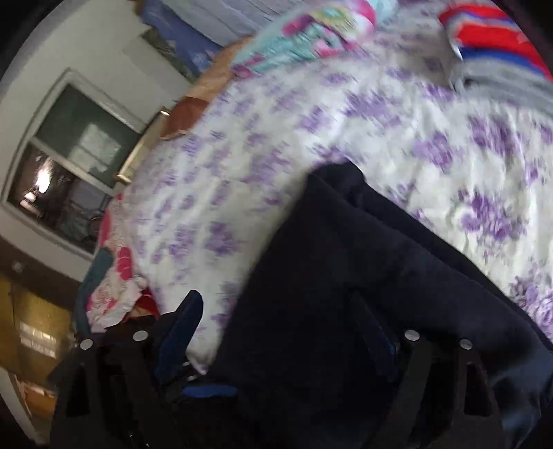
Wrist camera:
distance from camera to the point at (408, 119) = 16.9 centimetres
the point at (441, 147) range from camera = 13.8 centimetres
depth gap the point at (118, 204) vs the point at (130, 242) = 13.5 centimetres
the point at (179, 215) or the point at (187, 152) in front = the point at (179, 215)
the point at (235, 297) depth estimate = 19.6 centimetres
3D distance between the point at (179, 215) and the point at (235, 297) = 21.5 centimetres
